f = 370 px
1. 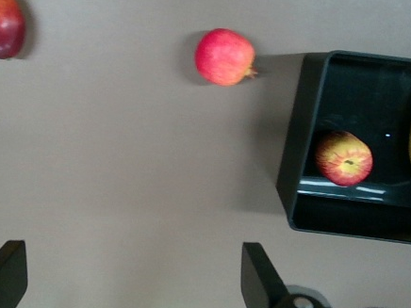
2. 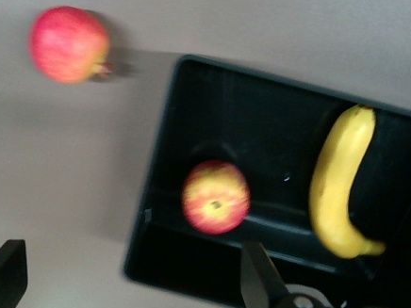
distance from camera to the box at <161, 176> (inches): 17.8
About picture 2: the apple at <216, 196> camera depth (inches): 14.9
